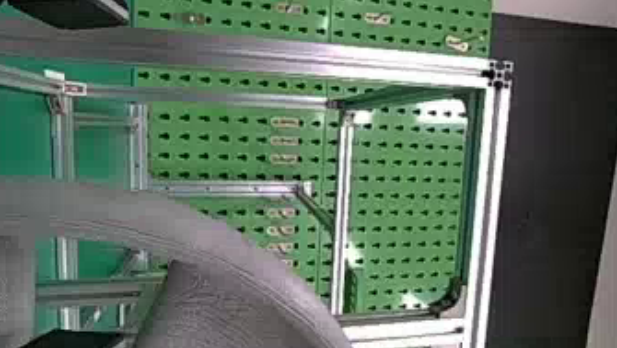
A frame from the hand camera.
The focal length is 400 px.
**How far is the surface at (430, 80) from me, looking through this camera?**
271mm or so.

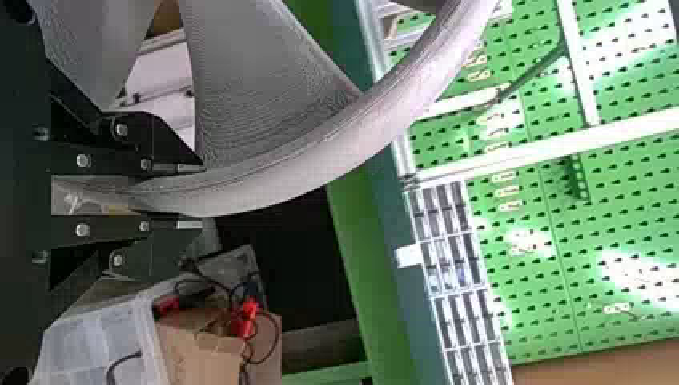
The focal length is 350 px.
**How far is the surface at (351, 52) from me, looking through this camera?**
336mm or so.

